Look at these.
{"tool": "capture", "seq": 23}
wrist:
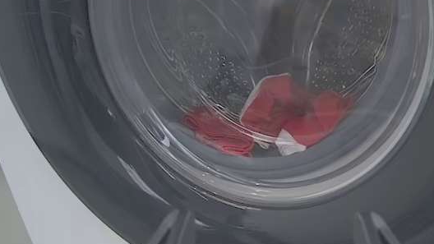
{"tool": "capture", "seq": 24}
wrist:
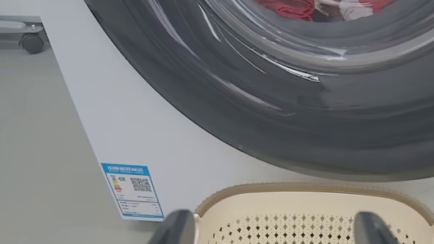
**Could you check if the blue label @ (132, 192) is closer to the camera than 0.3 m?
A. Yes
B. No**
B

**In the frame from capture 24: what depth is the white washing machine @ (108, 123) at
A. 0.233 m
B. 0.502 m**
B

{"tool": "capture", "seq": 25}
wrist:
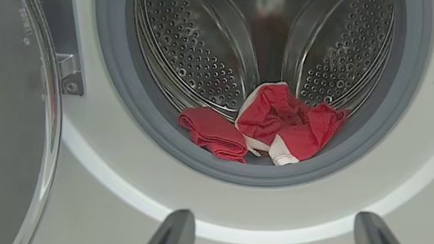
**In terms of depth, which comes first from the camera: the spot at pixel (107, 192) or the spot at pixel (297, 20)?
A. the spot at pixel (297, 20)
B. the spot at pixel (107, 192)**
B

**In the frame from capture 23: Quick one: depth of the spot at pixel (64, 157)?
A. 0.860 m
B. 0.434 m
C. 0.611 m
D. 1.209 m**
B

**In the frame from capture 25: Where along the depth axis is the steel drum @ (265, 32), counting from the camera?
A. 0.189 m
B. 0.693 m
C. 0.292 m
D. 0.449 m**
B

